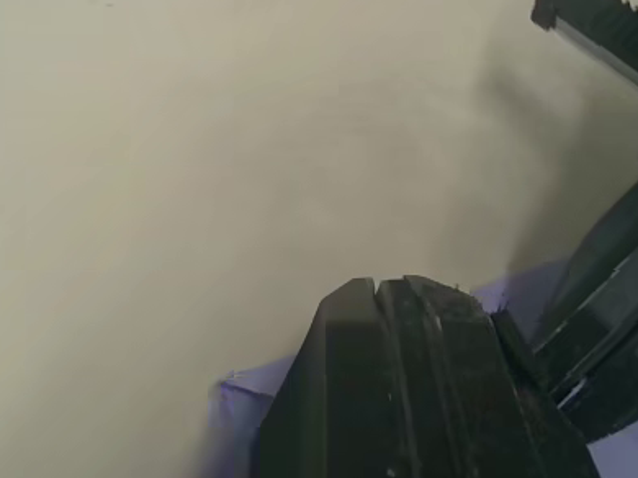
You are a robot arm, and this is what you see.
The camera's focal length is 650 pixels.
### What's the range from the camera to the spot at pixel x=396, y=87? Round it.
0.16m

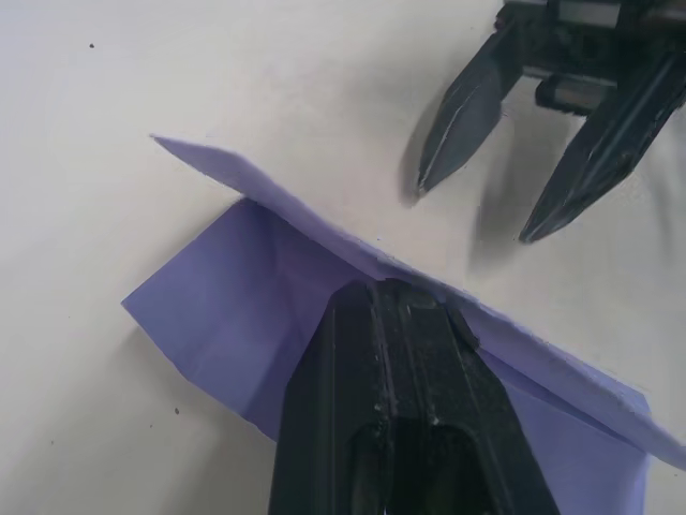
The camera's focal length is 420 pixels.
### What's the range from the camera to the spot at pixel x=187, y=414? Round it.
0.10m

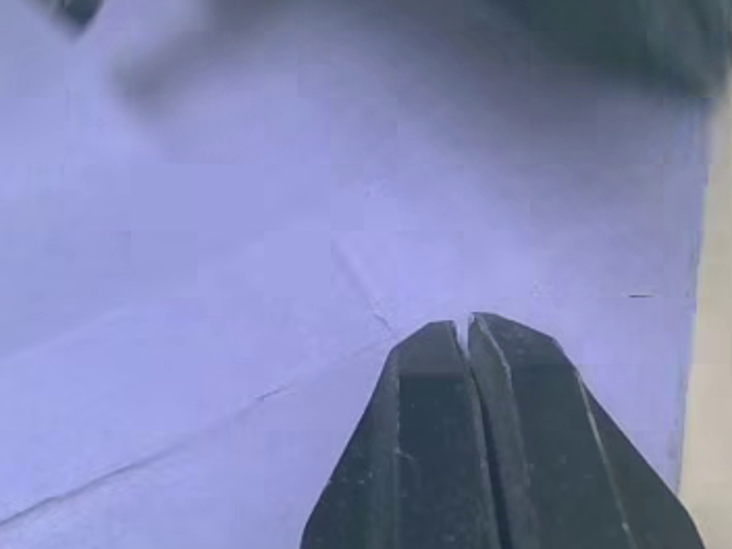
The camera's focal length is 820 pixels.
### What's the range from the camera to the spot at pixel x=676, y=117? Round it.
0.12m

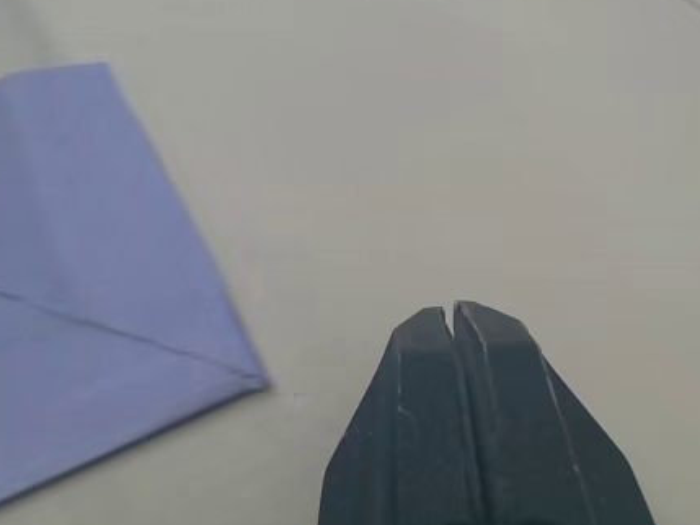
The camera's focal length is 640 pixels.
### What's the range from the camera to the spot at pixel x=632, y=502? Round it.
0.06m

